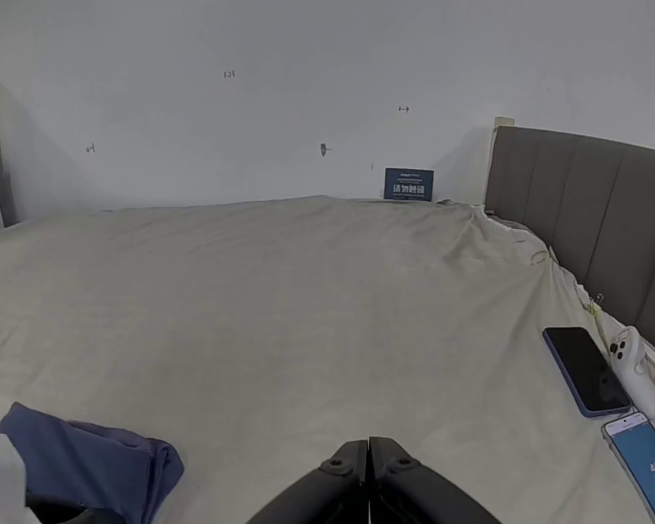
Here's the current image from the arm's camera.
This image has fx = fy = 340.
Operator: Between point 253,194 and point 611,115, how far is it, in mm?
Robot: Just about 1491 mm.
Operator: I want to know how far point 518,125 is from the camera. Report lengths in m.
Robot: 1.065 m, roughly.
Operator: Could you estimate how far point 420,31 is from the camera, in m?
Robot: Maybe 0.971 m.
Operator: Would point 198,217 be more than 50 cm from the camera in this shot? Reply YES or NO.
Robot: YES
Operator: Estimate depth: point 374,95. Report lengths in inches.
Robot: About 42.4 in.
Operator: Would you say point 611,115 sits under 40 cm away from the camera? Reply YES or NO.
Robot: NO
